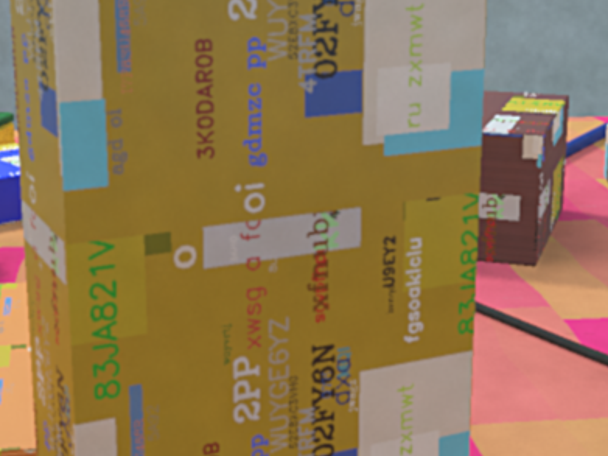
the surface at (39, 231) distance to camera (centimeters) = 25.8
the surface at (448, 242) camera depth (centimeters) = 27.7
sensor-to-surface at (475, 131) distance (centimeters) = 27.3
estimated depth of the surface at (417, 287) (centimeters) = 27.6
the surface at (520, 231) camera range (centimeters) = 61.0
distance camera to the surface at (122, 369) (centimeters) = 25.0
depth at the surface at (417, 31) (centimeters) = 26.0
